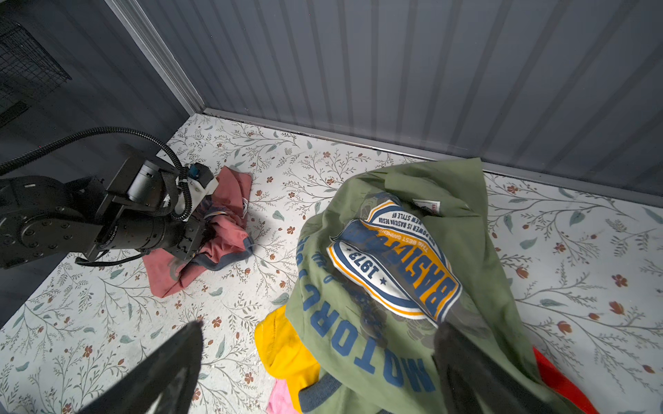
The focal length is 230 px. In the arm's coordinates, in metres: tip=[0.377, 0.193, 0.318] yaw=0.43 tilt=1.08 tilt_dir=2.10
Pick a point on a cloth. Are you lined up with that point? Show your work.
Cloth: at (222, 207)
Spot straight below the gripper: (345, 354)
Gap right in the picture ≈ -0.235 m
Gap up in the picture ≈ 0.241 m
Picture right, in the arm's axes = (cos(yaw), sin(yaw)) = (cos(0.43), sin(0.43)) = (0.909, 0.417)
Picture up, in the arm's axes = (-sin(yaw), cos(yaw)) = (-0.417, 0.909)
Move = gap right × picture right + gap up × picture up = -0.235 × (0.909, 0.417) + 0.241 × (-0.417, 0.909) = (-0.314, 0.121) m
Goal = tip + move = (0.377, 0.193) + (-0.314, 0.121) = (0.063, 0.314) m
Distance to move = √((-0.314)² + 0.121²) = 0.337 m
Lined up (within 0.02 m)? 0.337 ≥ 0.02, so no
